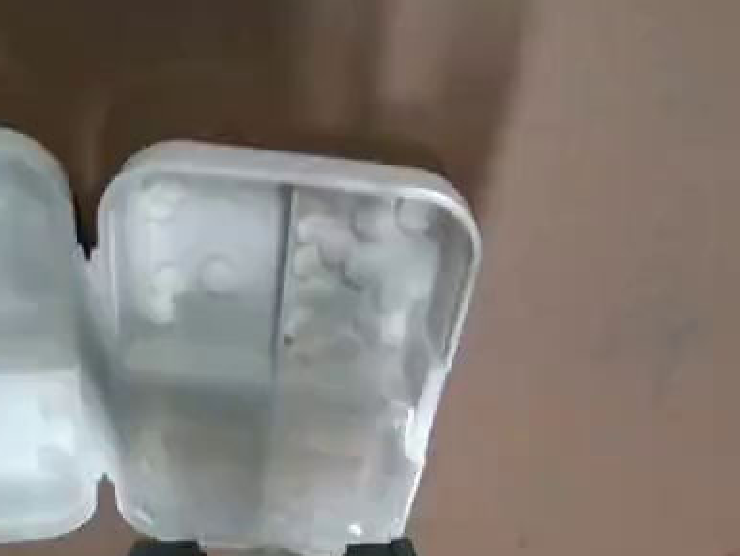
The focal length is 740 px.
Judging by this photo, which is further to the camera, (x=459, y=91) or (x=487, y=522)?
(x=487, y=522)

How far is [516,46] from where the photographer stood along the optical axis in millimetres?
149

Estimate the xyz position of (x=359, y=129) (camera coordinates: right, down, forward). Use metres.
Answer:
(-0.002, -0.030, 0.153)

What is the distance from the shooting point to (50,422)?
0.550ft

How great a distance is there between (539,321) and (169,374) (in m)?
0.091

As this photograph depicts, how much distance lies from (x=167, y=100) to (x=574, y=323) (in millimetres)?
111

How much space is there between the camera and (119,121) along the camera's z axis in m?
0.145

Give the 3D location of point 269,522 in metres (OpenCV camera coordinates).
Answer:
(-0.027, 0.064, 0.189)

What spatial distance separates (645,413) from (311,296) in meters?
0.111

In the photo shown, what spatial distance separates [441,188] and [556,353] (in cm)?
7.3

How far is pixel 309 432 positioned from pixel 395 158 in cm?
6.6

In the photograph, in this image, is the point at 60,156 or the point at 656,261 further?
the point at 656,261

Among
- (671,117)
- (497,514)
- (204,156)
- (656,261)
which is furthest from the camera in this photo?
(497,514)

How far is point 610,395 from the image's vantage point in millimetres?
206

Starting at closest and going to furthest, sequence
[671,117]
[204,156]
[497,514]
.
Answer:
[204,156], [671,117], [497,514]

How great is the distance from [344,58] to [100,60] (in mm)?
46

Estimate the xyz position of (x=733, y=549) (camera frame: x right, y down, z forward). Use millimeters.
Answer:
(125, 94, 256)

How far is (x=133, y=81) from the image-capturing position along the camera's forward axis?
14.1 cm

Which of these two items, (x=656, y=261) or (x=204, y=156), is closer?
(x=204, y=156)

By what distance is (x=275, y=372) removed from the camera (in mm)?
165

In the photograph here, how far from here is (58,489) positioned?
0.587ft

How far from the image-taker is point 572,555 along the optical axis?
247 millimetres

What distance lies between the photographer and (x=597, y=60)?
0.153m
